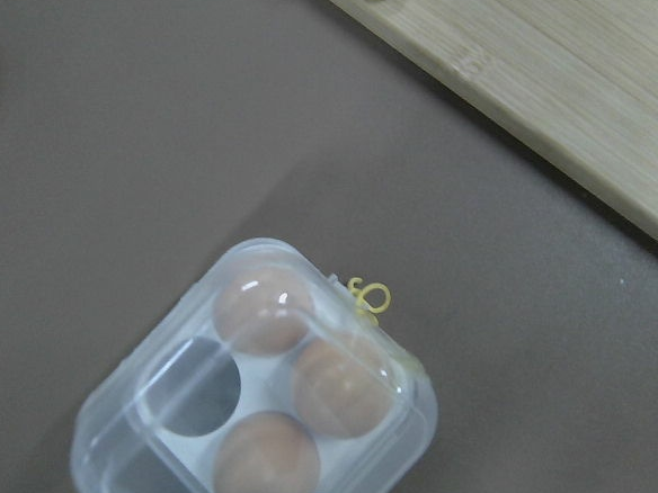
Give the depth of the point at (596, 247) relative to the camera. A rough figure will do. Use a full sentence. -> From where the picture was taken, the point at (596, 247) is about 243 millimeters away.
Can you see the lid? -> Yes.
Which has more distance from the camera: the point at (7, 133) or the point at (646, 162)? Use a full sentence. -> As for the point at (646, 162) and the point at (7, 133), the farther away is the point at (7, 133).
